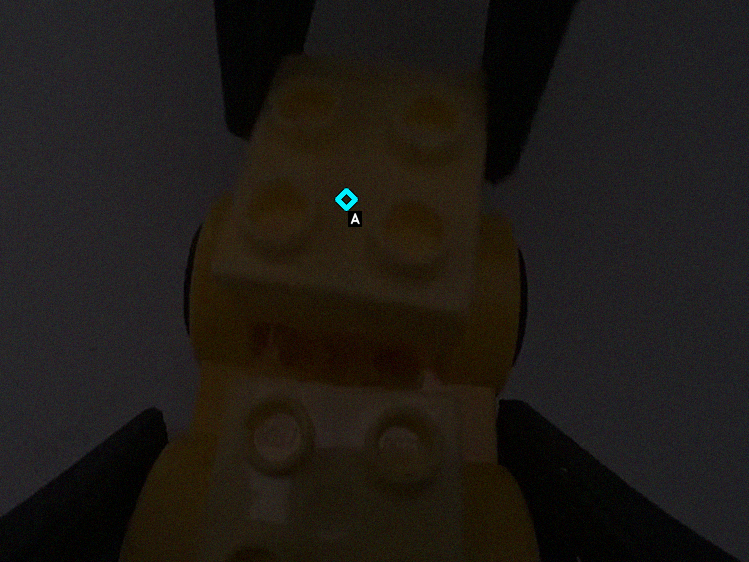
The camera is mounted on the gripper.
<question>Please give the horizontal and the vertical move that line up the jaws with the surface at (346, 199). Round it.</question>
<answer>0 in to the right and 2 in up</answer>
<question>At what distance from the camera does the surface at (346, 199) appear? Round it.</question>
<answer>3 in</answer>
